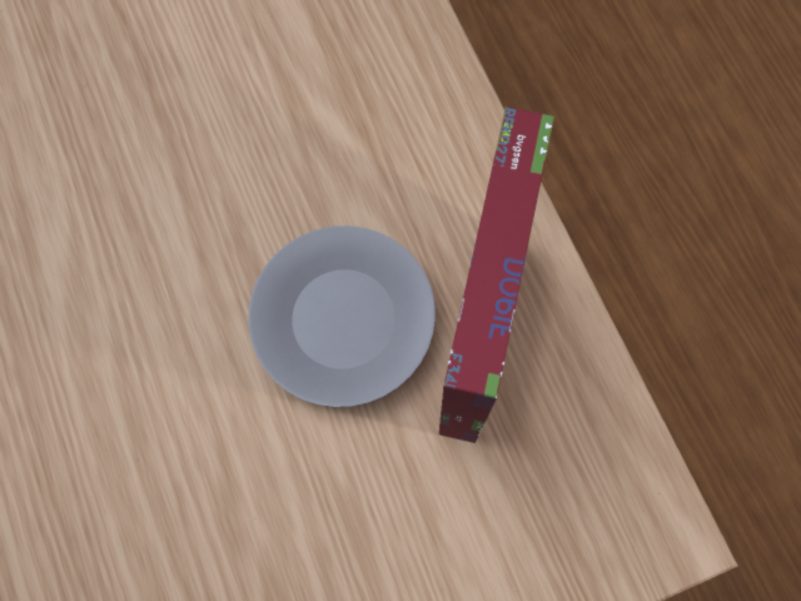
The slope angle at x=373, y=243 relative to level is 27°.
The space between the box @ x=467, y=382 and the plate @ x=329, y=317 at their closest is 0.021 m.
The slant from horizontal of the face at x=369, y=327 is 0°.
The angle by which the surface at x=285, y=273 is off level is 27°.
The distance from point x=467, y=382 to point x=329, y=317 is 0.253 m.
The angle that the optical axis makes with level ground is 74°.
